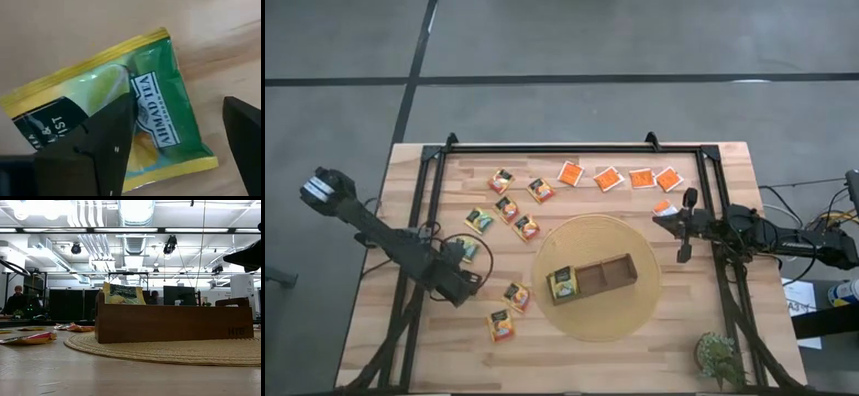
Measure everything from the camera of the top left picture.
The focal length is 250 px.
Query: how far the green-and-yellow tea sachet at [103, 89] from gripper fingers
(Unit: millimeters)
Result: 37mm
